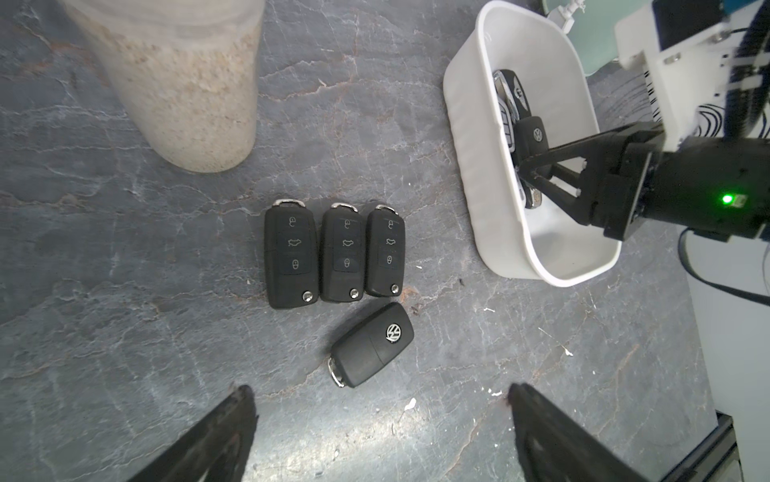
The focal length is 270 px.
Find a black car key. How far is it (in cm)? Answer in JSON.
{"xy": [290, 225], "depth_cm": 17.9}
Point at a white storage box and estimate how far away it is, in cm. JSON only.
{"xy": [509, 42], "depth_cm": 28.5}
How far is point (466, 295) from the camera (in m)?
0.260
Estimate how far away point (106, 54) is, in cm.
9.1
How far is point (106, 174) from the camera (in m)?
0.153
